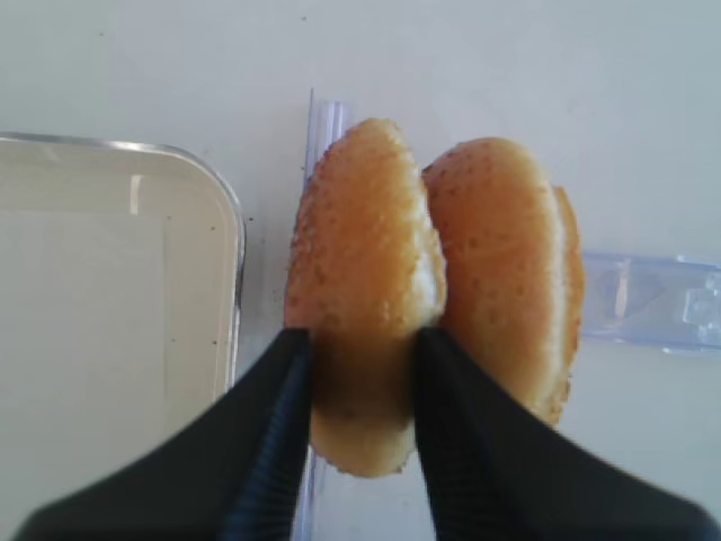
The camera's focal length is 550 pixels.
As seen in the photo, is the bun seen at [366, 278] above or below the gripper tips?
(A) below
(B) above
B
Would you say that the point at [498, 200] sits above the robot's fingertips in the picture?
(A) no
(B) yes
B
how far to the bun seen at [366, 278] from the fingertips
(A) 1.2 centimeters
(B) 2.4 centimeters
B
